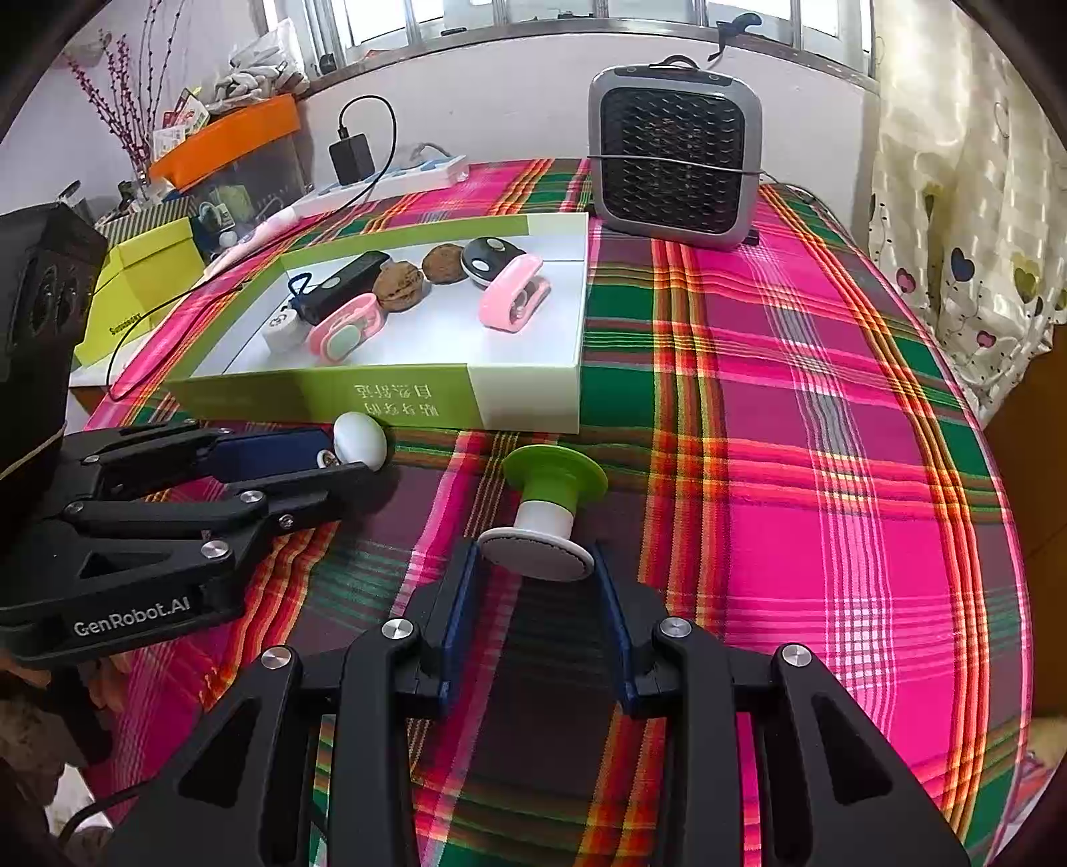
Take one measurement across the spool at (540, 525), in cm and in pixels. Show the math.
Physical size: about 3.9 cm
Endpoints: (531, 577), (555, 446)
Size in pixels = sqrt((555 - 531)^2 + (577 - 446)^2) = 133 px
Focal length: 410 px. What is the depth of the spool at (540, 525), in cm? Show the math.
Distance = focal length * physical size / size in pixels = 410 * 3.9 / 133 = 12.0 cm
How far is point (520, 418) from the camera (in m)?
0.155
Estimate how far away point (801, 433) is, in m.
0.148
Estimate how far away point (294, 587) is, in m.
0.130
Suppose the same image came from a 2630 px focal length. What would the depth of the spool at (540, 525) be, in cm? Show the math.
Distance = focal length * physical size / size in pixels = 2630 * 3.9 / 133 = 77.1 cm
